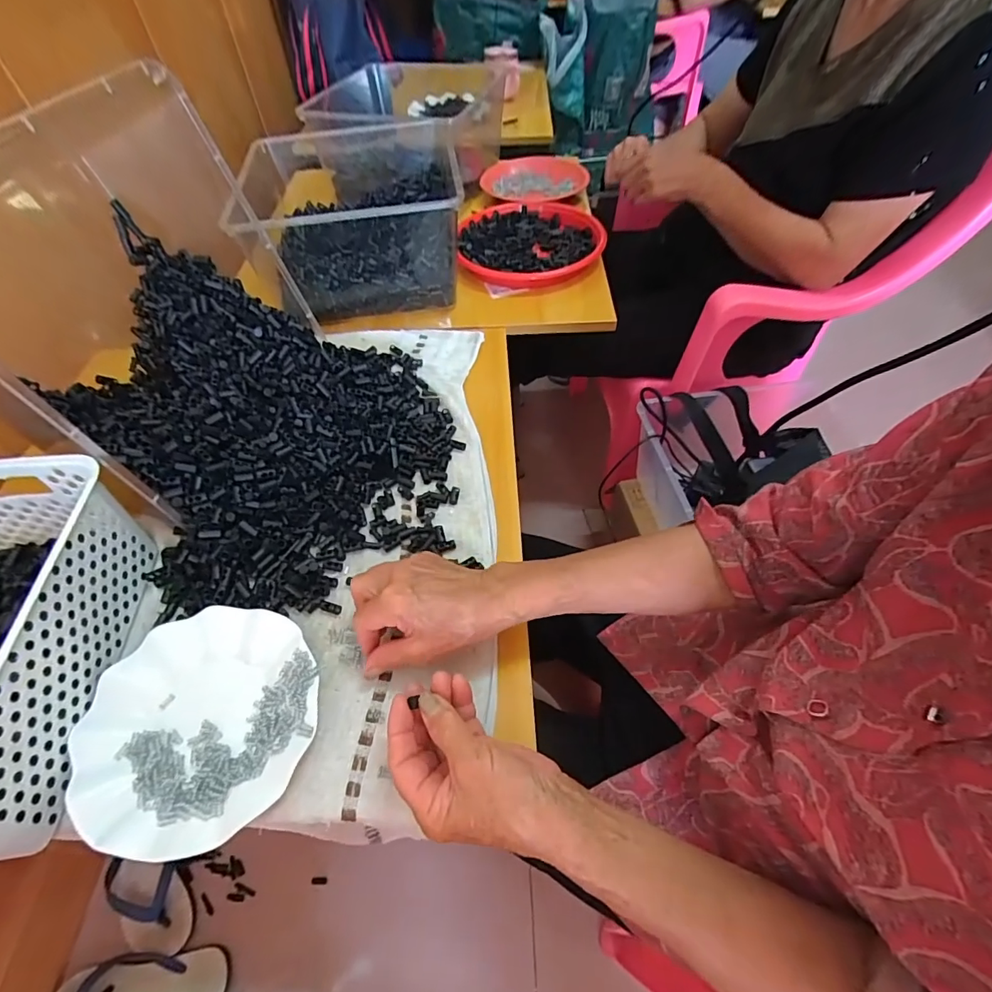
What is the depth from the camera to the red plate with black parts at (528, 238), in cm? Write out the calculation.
Opposite edges: (456, 248), (605, 246)
Actual size parallel to the image plane ≈ 24.5 cm
Size in the image = √((605 - 456)² + (248 - 246)²) = 149 px
Focal length ≈ 470 px
Depth = focal length × actual size / size in the image = 470 × 24.5 / 149 = 77.3 cm
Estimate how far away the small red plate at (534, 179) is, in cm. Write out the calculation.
Opposite edges: (479, 179), (589, 179)
Actual size parallel to the image plane ≈ 21.3 cm
Size in the image = 589 - 479 = 110 px
Depth = focal length × actual size / size in the image = 470 × 21.3 / 110 = 91.0 cm
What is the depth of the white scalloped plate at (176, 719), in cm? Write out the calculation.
Opposite edges: (201, 611), (201, 855)
Actual size parallel to the image plane ≈ 19.6 cm
Size in the image = 855 - 611 = 244 px
Depth = focal length × actual size / size in the image = 470 × 19.6 / 244 = 37.8 cm
